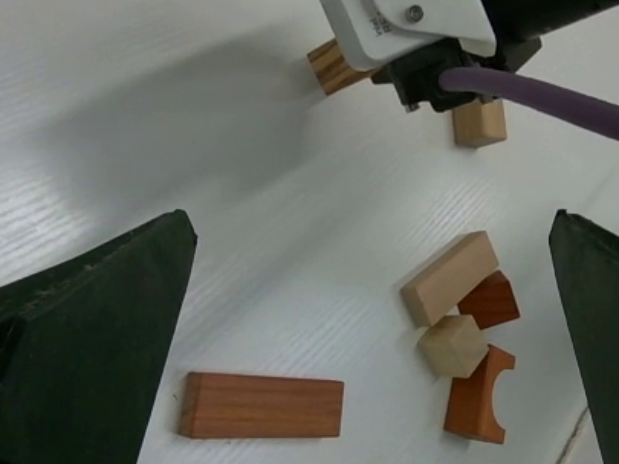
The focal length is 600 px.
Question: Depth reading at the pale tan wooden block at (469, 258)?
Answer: 44 cm

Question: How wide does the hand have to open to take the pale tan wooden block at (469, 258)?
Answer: 3 cm

